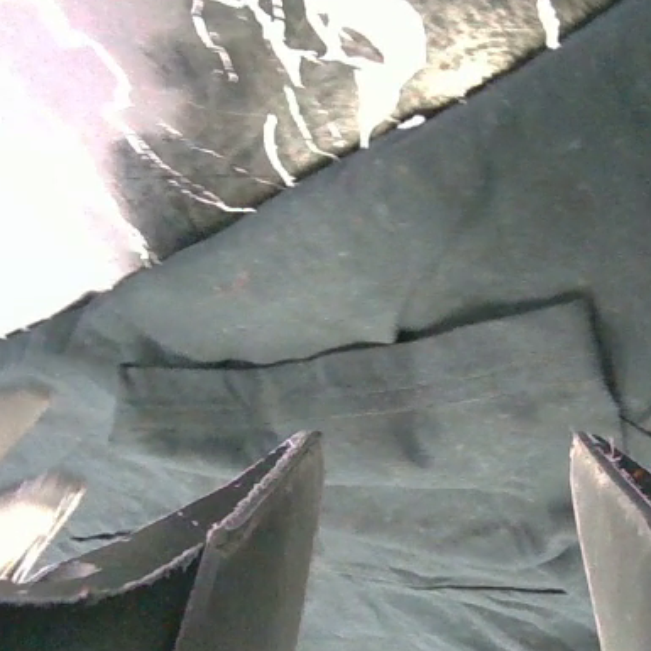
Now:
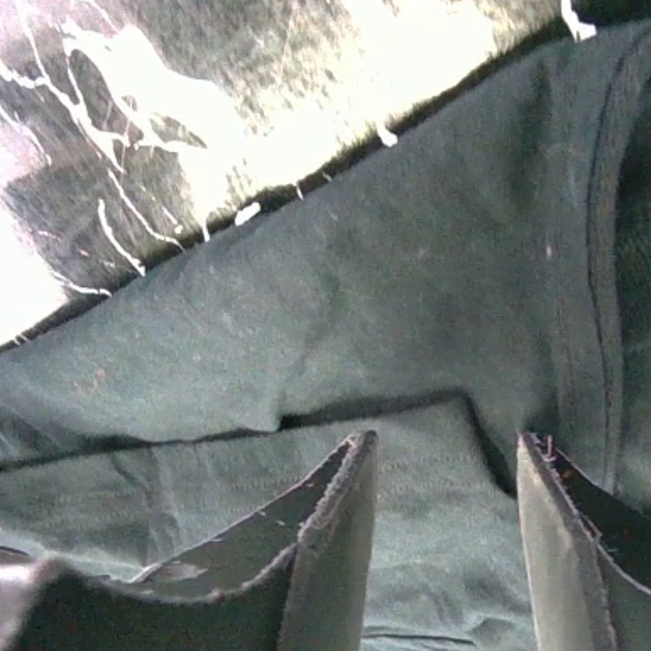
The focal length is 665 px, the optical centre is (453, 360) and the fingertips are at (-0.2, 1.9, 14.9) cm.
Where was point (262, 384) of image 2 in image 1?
[397, 284]
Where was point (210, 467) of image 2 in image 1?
[324, 378]
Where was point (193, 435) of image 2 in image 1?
[308, 351]
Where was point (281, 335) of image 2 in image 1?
[430, 226]
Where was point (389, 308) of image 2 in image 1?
[530, 206]
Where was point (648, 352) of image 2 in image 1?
out of view
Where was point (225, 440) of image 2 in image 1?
[342, 351]
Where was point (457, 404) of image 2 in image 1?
[578, 303]
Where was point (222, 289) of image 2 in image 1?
[385, 179]
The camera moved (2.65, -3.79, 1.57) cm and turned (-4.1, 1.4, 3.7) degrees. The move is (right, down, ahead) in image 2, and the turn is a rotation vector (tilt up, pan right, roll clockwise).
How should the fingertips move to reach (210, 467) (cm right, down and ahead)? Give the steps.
Same point in image 1: (324, 378)
Lens distortion: small
With the camera's turn undone = (324, 378) rotated by (4.1, -1.4, -3.7) degrees = (307, 339)
Parallax in y = 339 − 467 = -128 px
Pixels from centre = 339 − 360 = -21 px
Depth = (focal length × move down − pixels from centre × move ahead) / parallax = (665 × (-3.79) − (-21) × 1.57) / (-128) = (-2520.35 − (-32.97)) / (-128) = -2487.38 / (-128) = 19.4 cm
Right of the camera = (x − centre x) × depth / focal length = (210 − 453) × 19.4 / 665 = -7.1 cm
Down from the camera = (y − centre y) × depth / focal length = (467 − 360) × 19.4 / 665 = 3.1 cm
Offset = (right, down, depth) − fingertips = (-7.1, 3.1, 19.4) − (-0.2, 1.9, 14.9) = (-6.9, 1.2, 4.5) cm
Would the fingertips close on that exact spot? no
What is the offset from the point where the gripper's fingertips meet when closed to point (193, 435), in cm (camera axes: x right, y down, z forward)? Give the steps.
Same point in image 1: (308, 351)
Lens distortion: small
With the camera's turn undone = (308, 351) rotated by (4.1, -1.4, -3.7) degrees = (289, 313)
Parallax in y = 313 − 435 = -122 px
Pixels from centre = 313 − 360 = -47 px
Depth = (focal length × move down − pixels from centre × move ahead) / parallax = (665 × (-3.79) − (-47) × 1.57) / (-122) = (-2520.35 − (-73.79)) / (-122) = -2446.56 / (-122) = 20.1 cm
Right of the camera = (x − centre x) × depth / focal length = (193 − 453) × 20.1 / 665 = -7.9 cm
Down from the camera = (y − centre y) × depth / focal length = (435 − 360) × 20.1 / 665 = 2.3 cm
Offset = (right, down, depth) − fingertips = (-7.9, 2.3, 20.1) − (-0.2, 1.9, 14.9) = (-7.7, 0.4, 5.2) cm
Would the fingertips close on that exact spot? no
